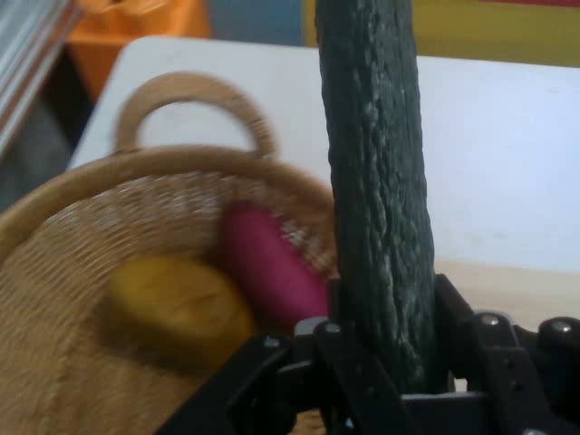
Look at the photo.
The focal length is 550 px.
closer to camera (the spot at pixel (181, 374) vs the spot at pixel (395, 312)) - the spot at pixel (395, 312)
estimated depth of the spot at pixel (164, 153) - 38.7cm
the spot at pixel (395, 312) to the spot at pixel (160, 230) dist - 28.4cm
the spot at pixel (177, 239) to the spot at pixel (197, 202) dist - 3.1cm
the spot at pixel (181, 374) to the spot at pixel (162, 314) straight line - 5.0cm
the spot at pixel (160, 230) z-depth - 40.2cm
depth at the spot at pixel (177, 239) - 40.5cm
